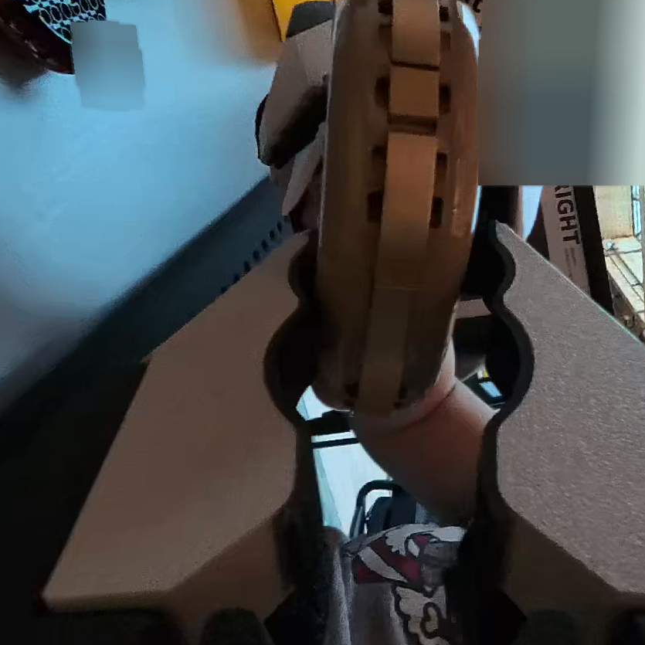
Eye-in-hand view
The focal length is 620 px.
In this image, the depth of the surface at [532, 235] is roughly 31 inches.
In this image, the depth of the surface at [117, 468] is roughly 3 inches.
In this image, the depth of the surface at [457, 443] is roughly 17 inches.
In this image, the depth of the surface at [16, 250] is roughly 10 inches.
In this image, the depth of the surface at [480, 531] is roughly 3 inches.
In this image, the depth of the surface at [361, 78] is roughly 4 inches.
